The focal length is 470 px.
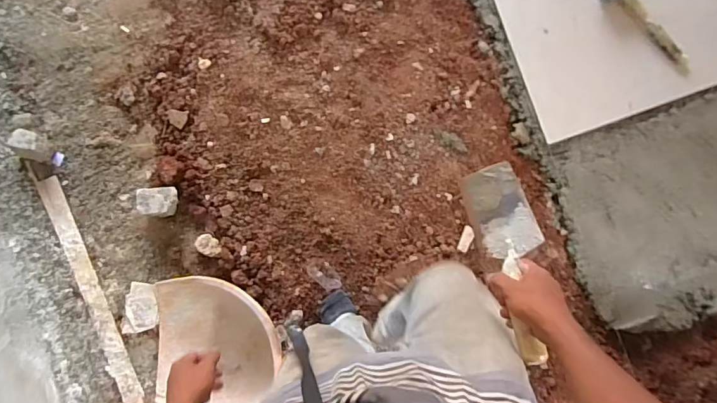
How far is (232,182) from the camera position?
1.31 meters

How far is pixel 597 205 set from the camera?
1.35 metres

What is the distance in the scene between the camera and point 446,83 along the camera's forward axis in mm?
1344

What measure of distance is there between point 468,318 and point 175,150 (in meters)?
0.95

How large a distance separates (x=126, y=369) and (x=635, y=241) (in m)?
1.44

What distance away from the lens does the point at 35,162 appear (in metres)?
1.25

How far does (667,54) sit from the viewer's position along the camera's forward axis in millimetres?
1335

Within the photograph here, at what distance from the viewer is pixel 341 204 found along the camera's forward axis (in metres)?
1.32

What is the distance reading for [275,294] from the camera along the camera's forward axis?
129.9cm

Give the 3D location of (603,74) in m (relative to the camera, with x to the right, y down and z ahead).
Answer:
(0.631, -0.332, 1.327)

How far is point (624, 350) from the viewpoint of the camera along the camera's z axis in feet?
4.47

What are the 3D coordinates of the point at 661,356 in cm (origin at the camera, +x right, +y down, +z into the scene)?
(80.1, 41.7, 136.8)

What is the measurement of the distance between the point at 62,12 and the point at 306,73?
72.8cm

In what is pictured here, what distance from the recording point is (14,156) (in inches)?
49.15

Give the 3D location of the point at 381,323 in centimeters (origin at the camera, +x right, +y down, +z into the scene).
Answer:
(4.9, 29.7, 115.5)

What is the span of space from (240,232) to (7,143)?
27.88 inches

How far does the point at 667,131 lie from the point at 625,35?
0.28 m

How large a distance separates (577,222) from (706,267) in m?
0.35
